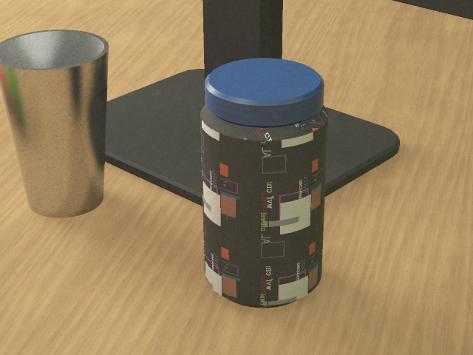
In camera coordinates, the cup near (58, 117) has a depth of 594 millimeters.
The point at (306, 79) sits 508 millimeters from the camera.
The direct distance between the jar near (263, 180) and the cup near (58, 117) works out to 159 millimeters.
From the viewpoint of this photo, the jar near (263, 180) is 500 millimeters away.
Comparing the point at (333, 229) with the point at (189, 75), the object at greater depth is the point at (189, 75).
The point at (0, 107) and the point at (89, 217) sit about 203 millimeters from each other.
